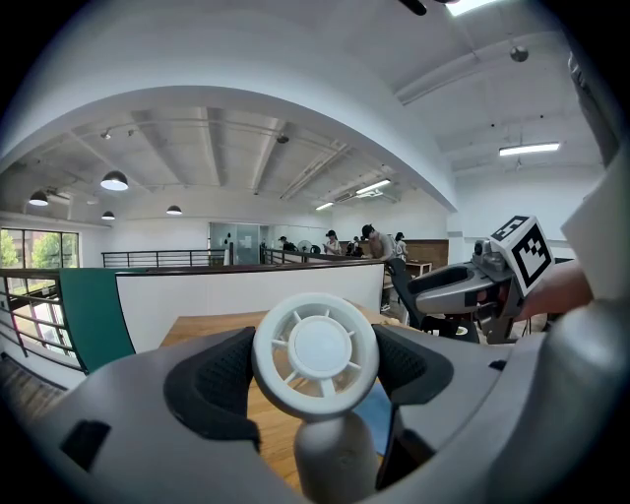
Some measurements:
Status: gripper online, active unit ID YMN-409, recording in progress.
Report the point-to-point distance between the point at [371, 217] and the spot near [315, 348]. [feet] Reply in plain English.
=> Around 19.0 feet.
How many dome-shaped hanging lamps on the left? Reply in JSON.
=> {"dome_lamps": 4}
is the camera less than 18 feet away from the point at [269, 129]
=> yes
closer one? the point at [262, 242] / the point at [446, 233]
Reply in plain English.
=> The point at [446, 233] is closest.
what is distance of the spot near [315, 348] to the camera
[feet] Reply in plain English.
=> The camera is 0.2 feet from the spot near [315, 348].
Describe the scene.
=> A gripper with dark pads holds a round white spoked piece over a wooden table. Another gripper-like device with a black-and-white marker cube is on the right. Behind a low white wall, several people are in a bright room with white walls and hanging lamps.
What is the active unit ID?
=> YMN-409
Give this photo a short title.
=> Gripper at work in a bright room
